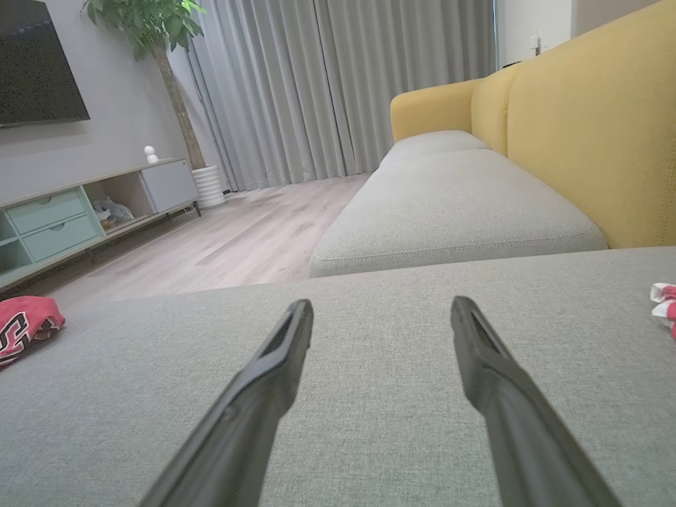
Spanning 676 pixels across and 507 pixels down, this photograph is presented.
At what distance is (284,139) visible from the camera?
3.862 metres

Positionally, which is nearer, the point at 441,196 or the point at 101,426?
the point at 101,426

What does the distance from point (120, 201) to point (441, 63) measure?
2948mm

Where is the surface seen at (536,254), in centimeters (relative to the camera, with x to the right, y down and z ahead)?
(34.1, 0.1, 56.3)

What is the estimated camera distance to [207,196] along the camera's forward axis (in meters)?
3.422

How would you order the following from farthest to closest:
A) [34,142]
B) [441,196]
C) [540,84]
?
[34,142], [540,84], [441,196]

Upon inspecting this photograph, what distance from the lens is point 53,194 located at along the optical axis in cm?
205.1

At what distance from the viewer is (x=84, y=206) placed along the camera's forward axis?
7.253ft

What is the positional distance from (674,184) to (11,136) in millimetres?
3040

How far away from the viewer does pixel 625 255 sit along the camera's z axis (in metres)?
0.373

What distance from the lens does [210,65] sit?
12.421ft

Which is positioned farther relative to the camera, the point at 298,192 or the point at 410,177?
the point at 298,192

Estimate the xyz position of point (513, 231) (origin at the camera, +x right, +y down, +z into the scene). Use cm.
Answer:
(30.8, -4.0, 58.5)

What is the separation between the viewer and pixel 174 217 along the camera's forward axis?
3388 millimetres

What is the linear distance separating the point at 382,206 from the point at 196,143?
307.0 centimetres

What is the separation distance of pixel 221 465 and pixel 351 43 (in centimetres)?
388.7

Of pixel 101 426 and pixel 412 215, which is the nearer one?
pixel 101 426

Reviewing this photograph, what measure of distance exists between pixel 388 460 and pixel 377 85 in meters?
3.712

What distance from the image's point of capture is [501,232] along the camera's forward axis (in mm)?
592

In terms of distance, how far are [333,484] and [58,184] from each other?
295.9 cm

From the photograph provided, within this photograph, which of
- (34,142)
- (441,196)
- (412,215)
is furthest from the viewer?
(34,142)

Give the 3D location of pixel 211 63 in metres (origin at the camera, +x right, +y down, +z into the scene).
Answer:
(-1.258, -1.911, 3.774)

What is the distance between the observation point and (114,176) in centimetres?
242.5
